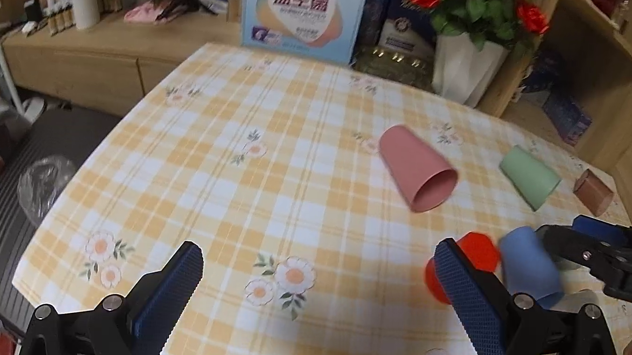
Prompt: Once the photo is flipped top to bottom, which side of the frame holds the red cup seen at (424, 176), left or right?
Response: Right.

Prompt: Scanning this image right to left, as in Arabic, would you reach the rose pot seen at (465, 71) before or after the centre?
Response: Before.

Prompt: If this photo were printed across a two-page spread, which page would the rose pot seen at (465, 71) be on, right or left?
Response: Right.

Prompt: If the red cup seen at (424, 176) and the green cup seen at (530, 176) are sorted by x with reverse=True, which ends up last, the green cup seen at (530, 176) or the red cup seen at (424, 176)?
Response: The red cup.

